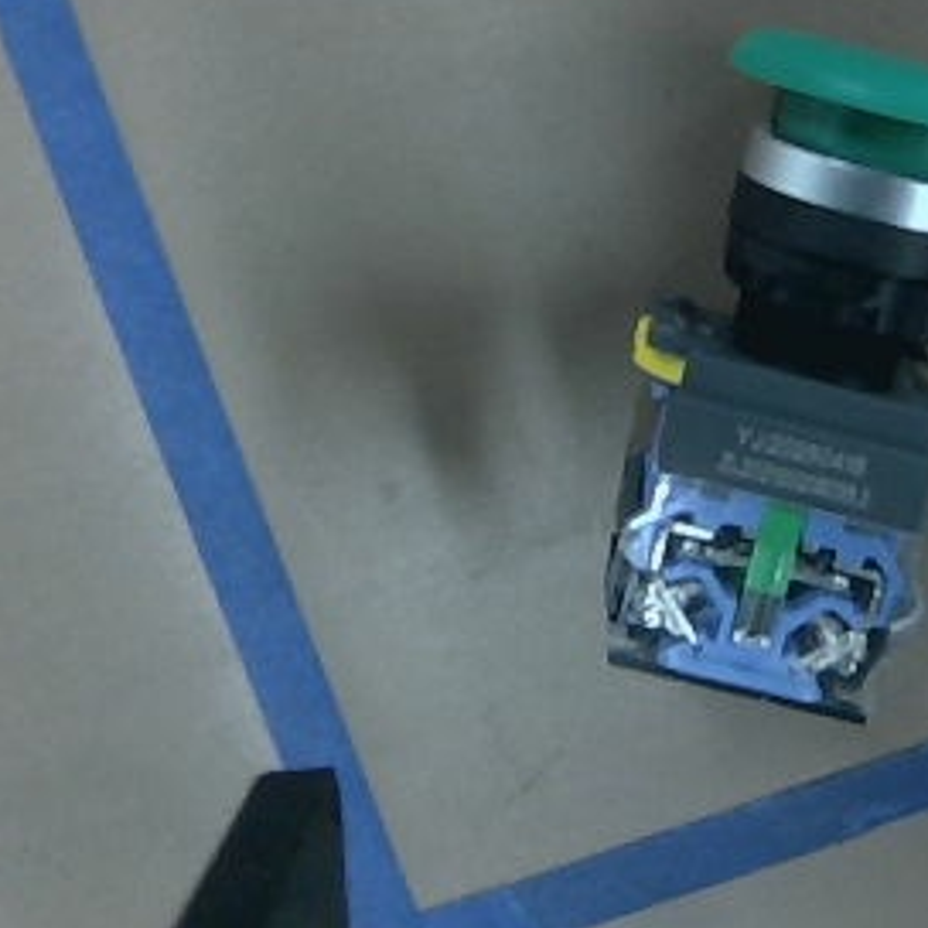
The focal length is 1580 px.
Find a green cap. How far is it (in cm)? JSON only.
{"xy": [871, 107], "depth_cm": 17.7}
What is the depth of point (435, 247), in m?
0.211
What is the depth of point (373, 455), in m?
0.213
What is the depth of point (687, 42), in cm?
21.0
